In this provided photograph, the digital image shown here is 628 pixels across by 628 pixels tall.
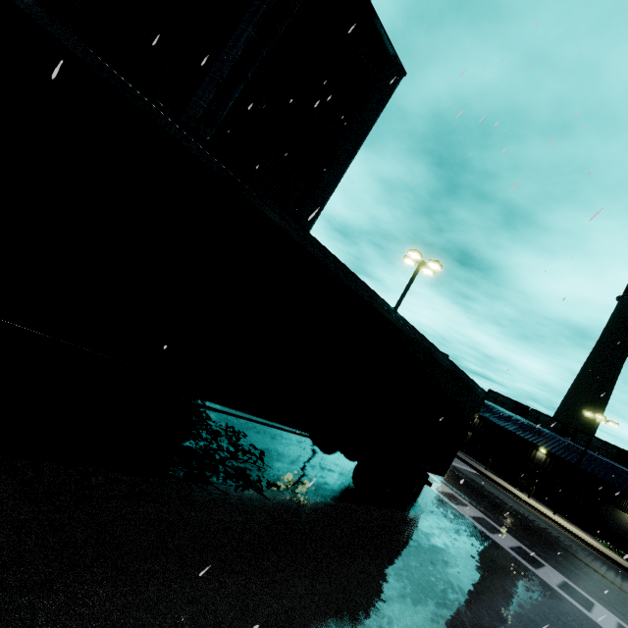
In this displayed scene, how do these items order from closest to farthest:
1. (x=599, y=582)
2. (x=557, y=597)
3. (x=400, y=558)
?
(x=400, y=558), (x=557, y=597), (x=599, y=582)

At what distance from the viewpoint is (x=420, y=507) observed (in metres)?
9.48

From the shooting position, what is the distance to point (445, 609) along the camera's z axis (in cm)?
513

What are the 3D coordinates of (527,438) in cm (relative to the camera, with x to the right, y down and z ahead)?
(2683, 1560, 3947)

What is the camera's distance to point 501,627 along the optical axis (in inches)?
220

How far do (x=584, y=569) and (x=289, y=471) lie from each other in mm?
17106

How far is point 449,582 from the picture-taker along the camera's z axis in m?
6.09

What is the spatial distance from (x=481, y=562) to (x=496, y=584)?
0.78 m

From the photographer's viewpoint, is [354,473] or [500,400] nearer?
[354,473]

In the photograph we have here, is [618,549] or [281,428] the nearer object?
[281,428]

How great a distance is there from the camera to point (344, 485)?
7809 millimetres

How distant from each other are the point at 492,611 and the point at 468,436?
49.6 meters

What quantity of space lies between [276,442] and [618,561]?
98.7 feet

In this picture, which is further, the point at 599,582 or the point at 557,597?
the point at 599,582

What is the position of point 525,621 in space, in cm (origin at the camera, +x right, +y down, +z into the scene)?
(424, 617, 630)

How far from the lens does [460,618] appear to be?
16.8 ft

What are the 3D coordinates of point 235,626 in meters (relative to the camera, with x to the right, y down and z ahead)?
(-0.74, 2.93, 2.94)

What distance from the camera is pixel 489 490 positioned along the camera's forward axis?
72.0 feet

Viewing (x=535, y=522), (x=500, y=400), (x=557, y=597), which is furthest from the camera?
(x=500, y=400)

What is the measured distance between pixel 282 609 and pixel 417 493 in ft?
21.2

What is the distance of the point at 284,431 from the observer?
9.13 m

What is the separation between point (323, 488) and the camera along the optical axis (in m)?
6.94

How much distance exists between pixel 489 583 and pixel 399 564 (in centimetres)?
317
